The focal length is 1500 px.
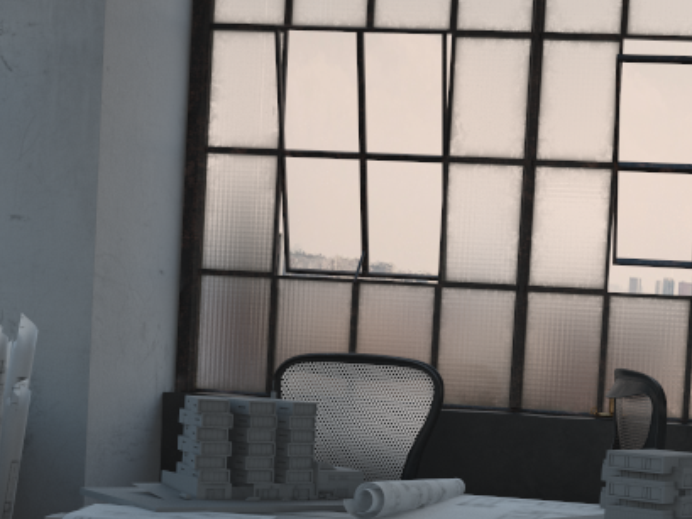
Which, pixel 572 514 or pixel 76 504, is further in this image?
pixel 76 504

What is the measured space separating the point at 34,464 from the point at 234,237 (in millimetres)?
1233

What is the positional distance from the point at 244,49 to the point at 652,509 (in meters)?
2.83

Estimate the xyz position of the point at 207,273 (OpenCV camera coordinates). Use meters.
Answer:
(-0.51, 0.06, 5.66)

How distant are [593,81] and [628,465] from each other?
7.21 feet

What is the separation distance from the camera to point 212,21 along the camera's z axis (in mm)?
5731

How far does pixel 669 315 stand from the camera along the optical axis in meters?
5.29

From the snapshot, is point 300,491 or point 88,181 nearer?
point 300,491

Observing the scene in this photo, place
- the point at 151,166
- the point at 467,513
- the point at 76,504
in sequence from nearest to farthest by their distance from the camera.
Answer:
the point at 467,513 < the point at 76,504 < the point at 151,166

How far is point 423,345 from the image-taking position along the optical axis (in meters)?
5.48

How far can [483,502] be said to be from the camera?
3.97 m

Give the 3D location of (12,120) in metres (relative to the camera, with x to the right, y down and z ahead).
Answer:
(-1.05, -0.43, 4.95)

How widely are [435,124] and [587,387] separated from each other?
1.09m

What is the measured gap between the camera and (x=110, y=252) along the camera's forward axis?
5.00 m

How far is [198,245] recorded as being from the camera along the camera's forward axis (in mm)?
5662

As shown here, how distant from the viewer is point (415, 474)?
15.4 feet

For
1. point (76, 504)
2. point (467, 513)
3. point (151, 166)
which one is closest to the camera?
point (467, 513)

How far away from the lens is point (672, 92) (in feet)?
16.8

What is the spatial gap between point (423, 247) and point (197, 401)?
84.4 inches

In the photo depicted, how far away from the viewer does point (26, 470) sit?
487 cm

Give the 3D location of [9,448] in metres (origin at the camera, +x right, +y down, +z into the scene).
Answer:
(-0.88, 0.50, 3.98)

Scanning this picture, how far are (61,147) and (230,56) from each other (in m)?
1.01

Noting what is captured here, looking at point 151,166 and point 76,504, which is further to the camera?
point 151,166
